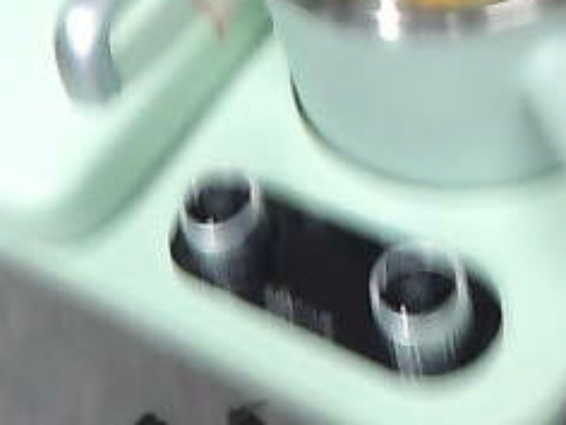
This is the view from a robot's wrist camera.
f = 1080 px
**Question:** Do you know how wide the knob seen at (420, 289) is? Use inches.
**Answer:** Somewhere near 1.3 in.

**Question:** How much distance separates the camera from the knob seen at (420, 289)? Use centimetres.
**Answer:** Depth: 36.3 cm.

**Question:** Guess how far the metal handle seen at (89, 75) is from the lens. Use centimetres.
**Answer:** 42.7 cm or so.

